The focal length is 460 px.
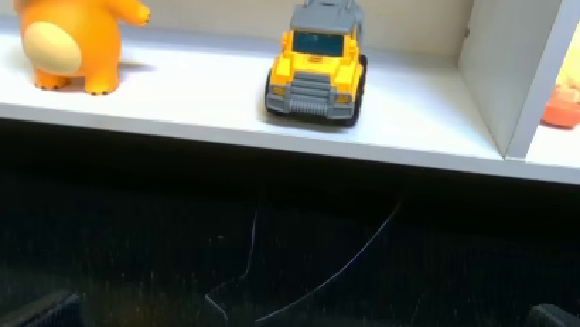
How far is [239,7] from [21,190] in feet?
0.855

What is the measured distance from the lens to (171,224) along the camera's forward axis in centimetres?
35.7

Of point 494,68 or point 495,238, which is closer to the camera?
point 494,68

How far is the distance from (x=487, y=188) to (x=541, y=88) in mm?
173

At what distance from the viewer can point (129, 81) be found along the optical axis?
1.183ft

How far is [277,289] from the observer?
0.305 m

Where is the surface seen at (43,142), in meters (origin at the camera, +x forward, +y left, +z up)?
(0.453, 0.248, 0.021)

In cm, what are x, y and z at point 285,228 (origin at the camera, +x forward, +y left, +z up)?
(35.9, 0.4, -5.2)

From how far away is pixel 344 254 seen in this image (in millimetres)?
338

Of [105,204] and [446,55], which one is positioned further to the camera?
[446,55]

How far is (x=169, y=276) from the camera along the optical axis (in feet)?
1.011

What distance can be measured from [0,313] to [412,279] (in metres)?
0.269

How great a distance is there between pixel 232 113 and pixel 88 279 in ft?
0.489

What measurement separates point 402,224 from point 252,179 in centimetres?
13.8

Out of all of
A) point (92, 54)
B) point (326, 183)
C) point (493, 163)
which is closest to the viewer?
point (493, 163)

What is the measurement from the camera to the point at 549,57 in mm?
257

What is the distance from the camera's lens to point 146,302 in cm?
28.8

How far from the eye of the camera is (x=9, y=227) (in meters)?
0.343

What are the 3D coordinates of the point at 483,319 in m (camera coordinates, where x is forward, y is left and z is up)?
(0.292, -0.124, -0.100)

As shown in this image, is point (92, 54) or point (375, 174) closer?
point (92, 54)

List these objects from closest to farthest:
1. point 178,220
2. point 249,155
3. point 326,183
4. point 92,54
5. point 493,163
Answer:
1. point 493,163
2. point 92,54
3. point 178,220
4. point 326,183
5. point 249,155

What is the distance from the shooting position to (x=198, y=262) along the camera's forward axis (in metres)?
0.322

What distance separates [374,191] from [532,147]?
0.140 meters
